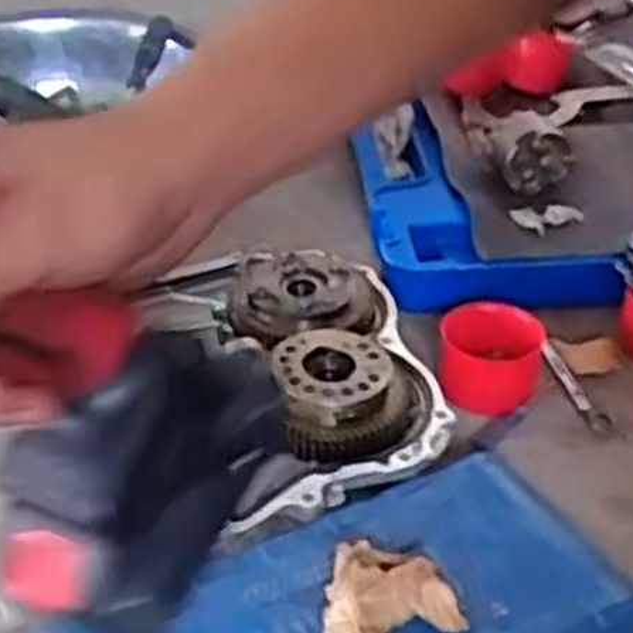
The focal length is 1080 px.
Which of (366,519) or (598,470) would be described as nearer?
(366,519)

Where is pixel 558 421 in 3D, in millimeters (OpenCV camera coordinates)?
(164, 71, 736)

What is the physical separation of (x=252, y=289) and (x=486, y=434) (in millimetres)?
187

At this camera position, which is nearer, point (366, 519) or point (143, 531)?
point (143, 531)

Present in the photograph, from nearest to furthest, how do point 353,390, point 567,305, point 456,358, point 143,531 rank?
point 143,531
point 353,390
point 456,358
point 567,305

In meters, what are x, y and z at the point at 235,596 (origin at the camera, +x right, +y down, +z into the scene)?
(-0.041, 0.142, 0.544)

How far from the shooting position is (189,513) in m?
0.38

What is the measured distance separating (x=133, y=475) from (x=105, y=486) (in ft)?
0.04

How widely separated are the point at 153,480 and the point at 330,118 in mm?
138

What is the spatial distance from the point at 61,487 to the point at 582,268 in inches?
21.17

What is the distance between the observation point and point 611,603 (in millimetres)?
546

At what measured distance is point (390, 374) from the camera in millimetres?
656

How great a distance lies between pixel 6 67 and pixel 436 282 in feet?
1.67

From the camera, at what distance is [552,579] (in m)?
0.57

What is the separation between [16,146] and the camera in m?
0.32

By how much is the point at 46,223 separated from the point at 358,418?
0.36 meters

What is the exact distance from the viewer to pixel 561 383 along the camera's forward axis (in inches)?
29.71

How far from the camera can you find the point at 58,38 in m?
1.06

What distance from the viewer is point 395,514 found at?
593 millimetres

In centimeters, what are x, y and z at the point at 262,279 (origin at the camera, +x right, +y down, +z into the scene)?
(-3.8, -2.6, 75.6)

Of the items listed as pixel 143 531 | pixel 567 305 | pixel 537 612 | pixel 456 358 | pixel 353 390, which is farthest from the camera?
pixel 567 305

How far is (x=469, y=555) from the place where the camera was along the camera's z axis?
0.57 m

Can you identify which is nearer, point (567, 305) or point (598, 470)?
point (598, 470)
